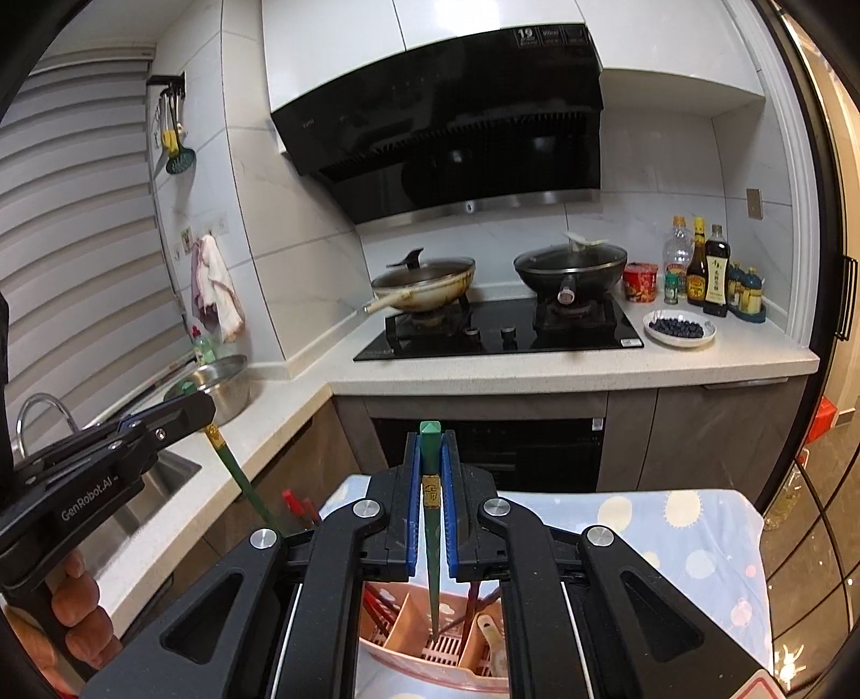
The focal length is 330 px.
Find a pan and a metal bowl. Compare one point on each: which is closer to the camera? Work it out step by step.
Pan: at (413, 287), depth ≈ 86.9 cm
Metal bowl: at (222, 379), depth ≈ 69.3 cm
Comparison: 69.3 < 86.9
Closer: metal bowl
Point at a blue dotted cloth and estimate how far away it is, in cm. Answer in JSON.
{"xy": [676, 530], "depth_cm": 31.8}
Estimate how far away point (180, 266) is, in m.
0.859
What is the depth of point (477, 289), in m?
1.202
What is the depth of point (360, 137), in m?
0.750
